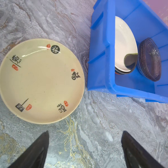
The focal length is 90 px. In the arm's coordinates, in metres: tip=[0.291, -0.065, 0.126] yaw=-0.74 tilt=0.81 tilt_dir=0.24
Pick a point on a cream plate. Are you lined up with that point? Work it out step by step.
Cream plate: at (40, 80)
Where the gripper would land if it went straight down: (57, 120)
Error right in the picture ≈ -0.034 m
Error up in the picture ≈ 0.069 m
Picture right, in the arm's axes = (cos(yaw), sin(yaw)) = (cos(-0.74), sin(-0.74)) = (0.738, -0.674)
Picture up, in the arm's axes = (-sin(yaw), cos(yaw)) = (0.674, 0.738)
Move = error right · picture right + error up · picture up = -0.034 · (0.738, -0.674) + 0.069 · (0.674, 0.738) = (0.021, 0.074) m
New position = tip + move = (0.291, -0.065) + (0.021, 0.074) = (0.312, 0.009) m
Distance to move = √(0.021² + 0.074²) = 0.077 m
Lined up (within 0.02 m)? 0.077 ≥ 0.02, so no
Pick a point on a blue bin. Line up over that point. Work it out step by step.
Blue bin: at (98, 58)
Where the gripper would land if it went straight down: (57, 120)
Error right in the picture ≈ 0.067 m
Error up in the picture ≈ 0.115 m
Picture right, in the arm's axes = (cos(yaw), sin(yaw)) = (cos(-0.74), sin(-0.74)) = (0.738, -0.674)
Picture up, in the arm's axes = (-sin(yaw), cos(yaw)) = (0.674, 0.738)
Move = error right · picture right + error up · picture up = 0.067 · (0.738, -0.674) + 0.115 · (0.674, 0.738) = (0.127, 0.040) m
New position = tip + move = (0.291, -0.065) + (0.127, 0.040) = (0.418, -0.025) m
Distance to move = √(0.127² + 0.040²) = 0.133 m
Lined up before the move (within 0.02 m)? 0.133 ≥ 0.02, so no
